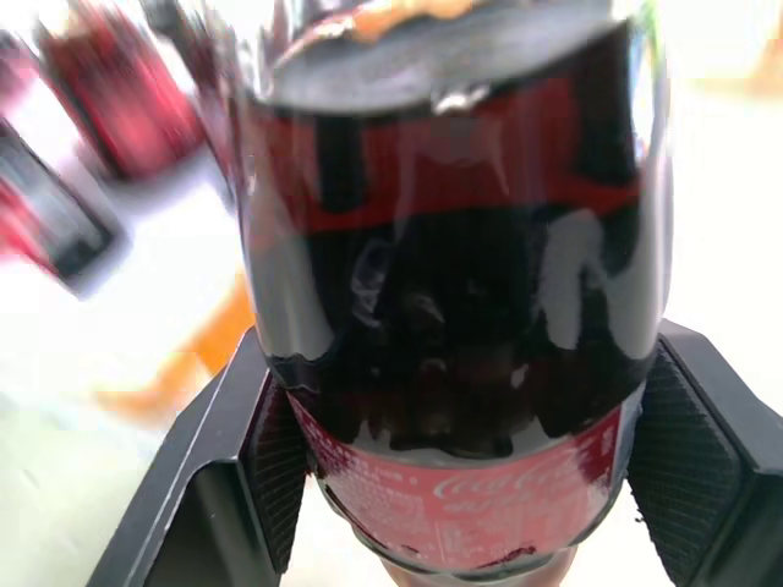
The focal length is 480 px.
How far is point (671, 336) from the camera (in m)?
0.071
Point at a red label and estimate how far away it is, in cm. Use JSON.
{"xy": [444, 519], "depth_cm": 6.0}
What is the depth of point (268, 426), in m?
0.064
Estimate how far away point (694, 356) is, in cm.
6.7
